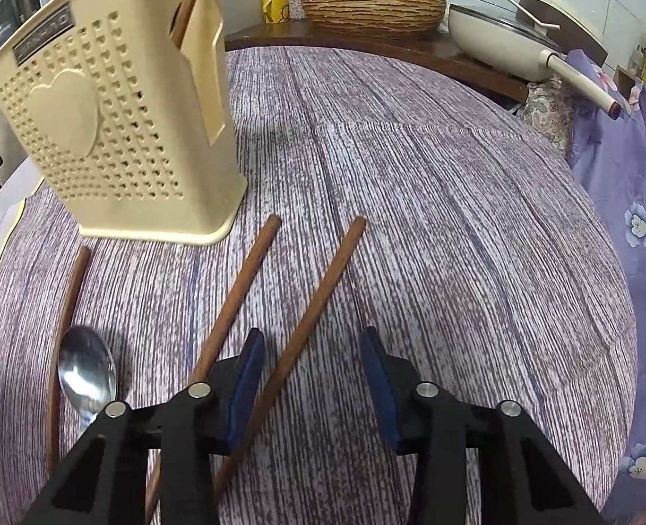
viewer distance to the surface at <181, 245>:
159 mm
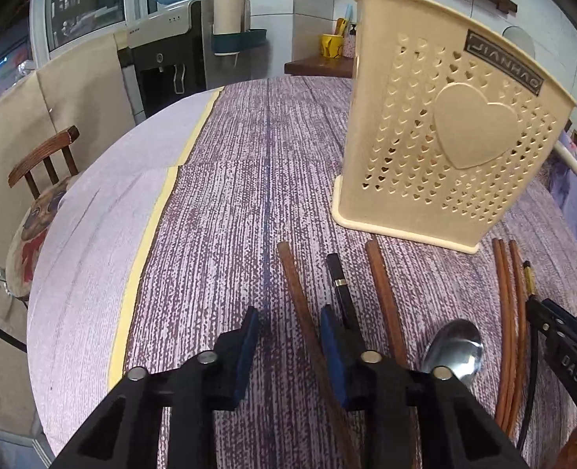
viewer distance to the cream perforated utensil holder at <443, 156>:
108 mm
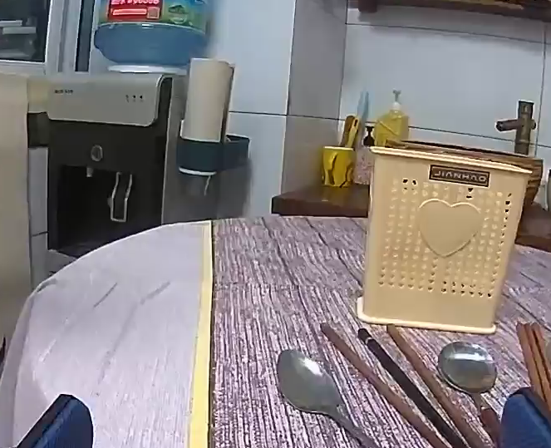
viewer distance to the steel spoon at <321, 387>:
306 mm
